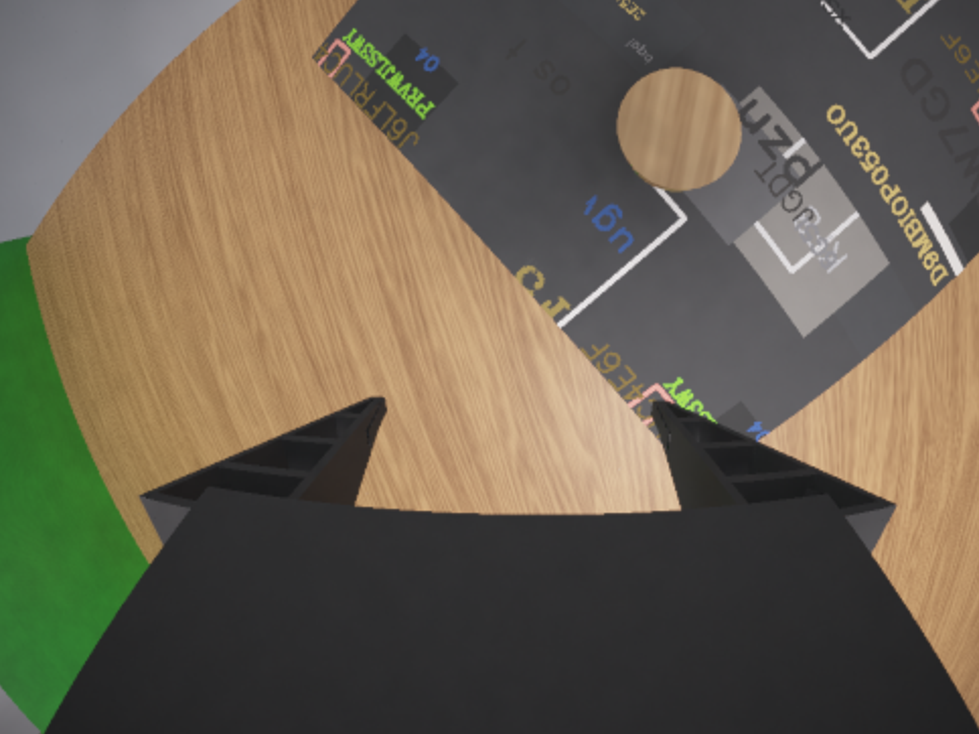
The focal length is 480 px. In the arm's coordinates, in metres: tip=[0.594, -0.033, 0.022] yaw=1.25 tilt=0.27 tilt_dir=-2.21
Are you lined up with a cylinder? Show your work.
Cylinder: at (678, 128)
Where the gripper would land: (569, 326)
Gap right in the image ≈ 0.040 m
Gap up in the image ≈ 0.083 m
Image right, in the arm's axes = (cos(yaw), sin(yaw)) = (cos(1.25), sin(1.25)) = (0.315, 0.949)
Image up, in the arm's axes = (-sin(yaw), cos(yaw)) = (-0.949, 0.315)
Move = gap right × image right + gap up × image up = 0.040 × (0.315, 0.949) + 0.083 × (-0.949, 0.315) = (-0.066, 0.064) m
Target = tip + move = (0.594, -0.033) + (-0.066, 0.064) = (0.528, 0.031) m
Length of the move = √((-0.066)² + 0.064²) = 0.092 m
Lined up (within 0.02 m)? 0.092 ≥ 0.02, so no
